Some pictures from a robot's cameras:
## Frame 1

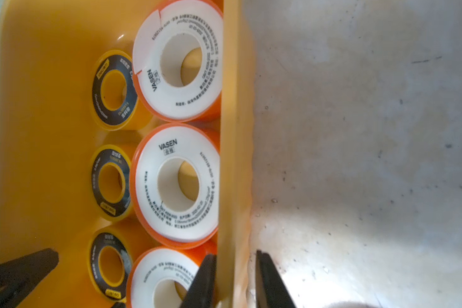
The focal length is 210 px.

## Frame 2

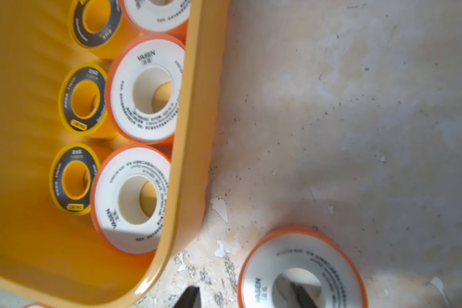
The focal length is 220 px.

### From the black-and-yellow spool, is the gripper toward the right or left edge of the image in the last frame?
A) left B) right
B

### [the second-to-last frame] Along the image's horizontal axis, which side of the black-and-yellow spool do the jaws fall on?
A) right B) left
A

